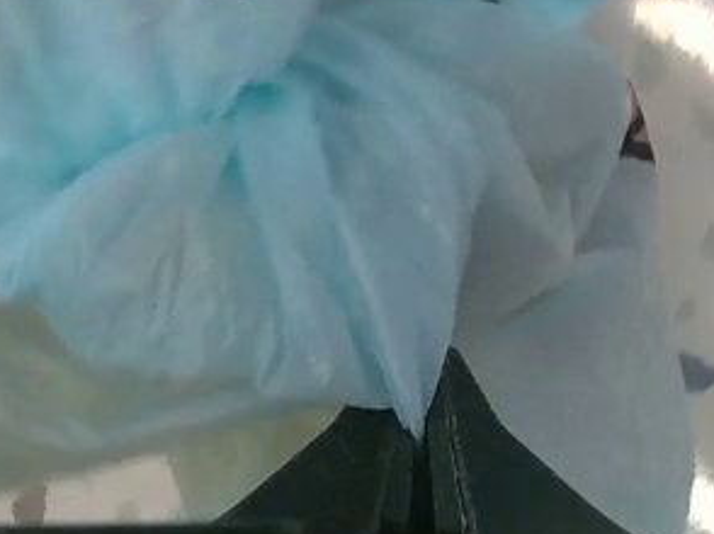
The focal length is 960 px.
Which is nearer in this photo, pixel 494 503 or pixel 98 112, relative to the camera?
pixel 494 503

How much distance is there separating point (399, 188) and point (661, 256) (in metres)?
0.158

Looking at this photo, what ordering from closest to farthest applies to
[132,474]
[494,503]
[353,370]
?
[494,503]
[353,370]
[132,474]

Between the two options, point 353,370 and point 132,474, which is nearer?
point 353,370

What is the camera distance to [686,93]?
25.5 centimetres

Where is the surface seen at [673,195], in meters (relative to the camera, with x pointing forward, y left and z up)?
(0.260, -0.088, 0.020)

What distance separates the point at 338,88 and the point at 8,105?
0.146ft

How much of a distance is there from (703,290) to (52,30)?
196 millimetres

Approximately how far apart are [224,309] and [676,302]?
0.177m

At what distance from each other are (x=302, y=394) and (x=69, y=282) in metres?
0.033

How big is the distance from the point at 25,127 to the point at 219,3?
32mm

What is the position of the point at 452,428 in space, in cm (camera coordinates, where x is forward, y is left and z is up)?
(10.9, -1.1, -1.8)

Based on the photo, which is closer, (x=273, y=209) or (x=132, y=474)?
(x=273, y=209)

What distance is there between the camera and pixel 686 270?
0.263 m

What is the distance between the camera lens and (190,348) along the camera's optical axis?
0.416 feet

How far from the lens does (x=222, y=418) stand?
135 millimetres

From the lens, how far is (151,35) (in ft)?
0.418

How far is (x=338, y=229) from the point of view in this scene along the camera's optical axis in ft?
0.407

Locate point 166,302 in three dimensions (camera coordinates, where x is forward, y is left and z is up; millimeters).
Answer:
(125, 24, -4)

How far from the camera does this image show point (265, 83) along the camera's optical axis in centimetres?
13.2

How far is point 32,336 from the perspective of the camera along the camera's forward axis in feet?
0.465

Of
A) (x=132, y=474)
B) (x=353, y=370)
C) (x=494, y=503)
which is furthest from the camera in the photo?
(x=132, y=474)

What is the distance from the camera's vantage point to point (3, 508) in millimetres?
329
